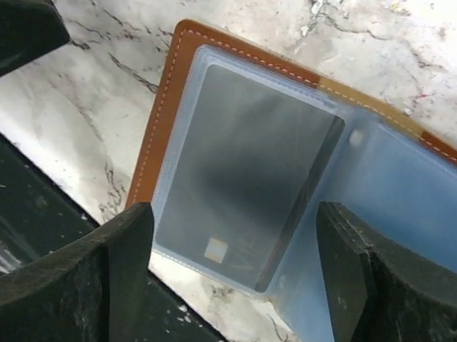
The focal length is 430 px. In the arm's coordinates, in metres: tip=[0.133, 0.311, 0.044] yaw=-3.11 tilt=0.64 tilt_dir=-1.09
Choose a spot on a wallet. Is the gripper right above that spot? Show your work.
Wallet: pixel (268, 142)
Going straight down, the gripper lands at: (255, 187)
Gap right in the picture ≈ 0.006 m
Gap up in the picture ≈ 0.019 m
Picture right, in the arm's axes = (cos(yaw), sin(yaw)) = (cos(-3.11), sin(-3.11)) = (-1.000, -0.032)
Picture up, in the arm's axes = (-sin(yaw), cos(yaw)) = (0.032, -1.000)
Move = gap right × picture right + gap up × picture up = 0.006 × (-1.000, -0.032) + 0.019 × (0.032, -1.000) = (-0.005, -0.019) m
Goal = tip + move = (0.133, 0.311) + (-0.005, -0.019) = (0.128, 0.292) m
Distance to move = √((-0.005)² + (-0.019)²) = 0.01965 m
Lined up (within 0.02 m)? 0.01965 < 0.02, so yes
